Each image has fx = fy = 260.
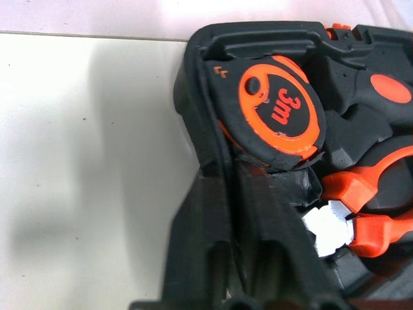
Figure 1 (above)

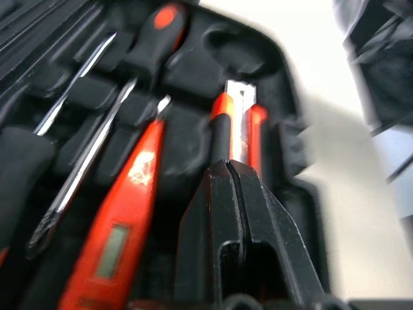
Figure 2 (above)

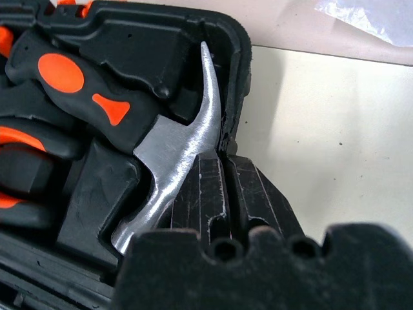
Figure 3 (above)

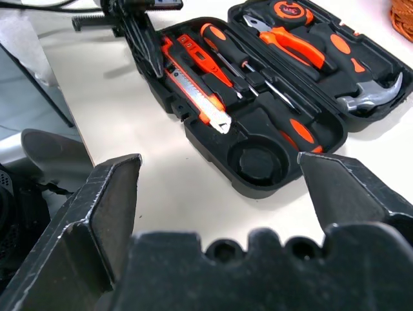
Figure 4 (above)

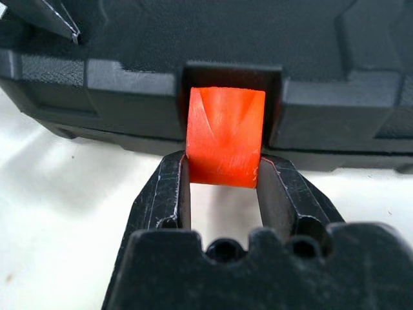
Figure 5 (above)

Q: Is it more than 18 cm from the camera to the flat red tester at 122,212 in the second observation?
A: Nope.
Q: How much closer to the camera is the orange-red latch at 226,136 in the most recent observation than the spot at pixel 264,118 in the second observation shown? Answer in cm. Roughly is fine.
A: 4 cm.
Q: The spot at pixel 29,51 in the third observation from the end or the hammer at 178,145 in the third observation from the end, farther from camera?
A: The spot at pixel 29,51 in the third observation from the end.
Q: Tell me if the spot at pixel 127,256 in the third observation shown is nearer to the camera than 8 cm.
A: Yep.
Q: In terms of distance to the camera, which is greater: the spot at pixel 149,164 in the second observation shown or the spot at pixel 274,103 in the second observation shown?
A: The spot at pixel 274,103 in the second observation shown.
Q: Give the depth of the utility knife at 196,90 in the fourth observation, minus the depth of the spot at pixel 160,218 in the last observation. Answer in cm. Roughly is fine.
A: 21 cm.
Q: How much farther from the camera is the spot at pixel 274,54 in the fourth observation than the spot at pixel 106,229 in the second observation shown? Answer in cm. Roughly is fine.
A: 23 cm.
